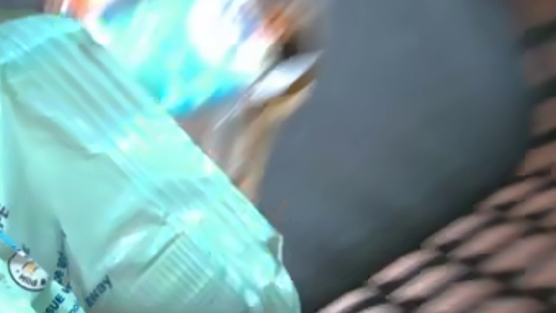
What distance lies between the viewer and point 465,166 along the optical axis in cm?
31.2

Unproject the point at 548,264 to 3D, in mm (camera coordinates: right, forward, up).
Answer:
(108, 226, -44)

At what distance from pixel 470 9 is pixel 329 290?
17.4 centimetres

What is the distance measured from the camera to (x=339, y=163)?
0.300m

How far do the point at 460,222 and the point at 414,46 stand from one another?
0.099 m

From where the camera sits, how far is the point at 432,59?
31.2 centimetres

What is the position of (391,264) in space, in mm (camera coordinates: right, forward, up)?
(59, 286, -57)

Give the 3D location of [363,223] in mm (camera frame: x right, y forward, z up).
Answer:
(46, 300, -37)

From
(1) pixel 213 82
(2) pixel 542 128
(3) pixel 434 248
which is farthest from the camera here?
(2) pixel 542 128

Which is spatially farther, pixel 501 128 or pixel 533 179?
pixel 501 128

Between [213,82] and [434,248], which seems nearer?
[213,82]

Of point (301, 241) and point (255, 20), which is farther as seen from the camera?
point (301, 241)

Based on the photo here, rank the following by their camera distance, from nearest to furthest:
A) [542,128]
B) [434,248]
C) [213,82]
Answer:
[213,82] → [434,248] → [542,128]

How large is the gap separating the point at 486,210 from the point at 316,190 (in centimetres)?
8.7

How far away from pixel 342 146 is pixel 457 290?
0.098 meters

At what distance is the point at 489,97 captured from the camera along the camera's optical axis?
0.317m

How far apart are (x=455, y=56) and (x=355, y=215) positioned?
0.346 ft

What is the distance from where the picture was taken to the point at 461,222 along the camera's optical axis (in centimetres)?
29.0

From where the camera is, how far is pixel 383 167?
0.304 meters

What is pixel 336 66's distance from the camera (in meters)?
0.301

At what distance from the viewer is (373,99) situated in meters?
0.305

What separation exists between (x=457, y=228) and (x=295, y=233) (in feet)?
0.274

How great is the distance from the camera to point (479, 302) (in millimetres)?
225
